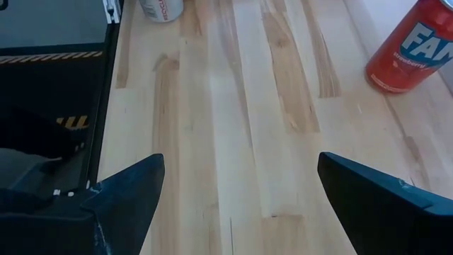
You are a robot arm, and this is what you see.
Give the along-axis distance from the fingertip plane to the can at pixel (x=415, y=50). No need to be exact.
approx. 16 cm
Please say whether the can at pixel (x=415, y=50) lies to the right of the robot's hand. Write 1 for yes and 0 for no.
1
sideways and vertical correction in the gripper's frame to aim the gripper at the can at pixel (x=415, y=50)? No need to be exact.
19 cm to the right, then 5 cm up
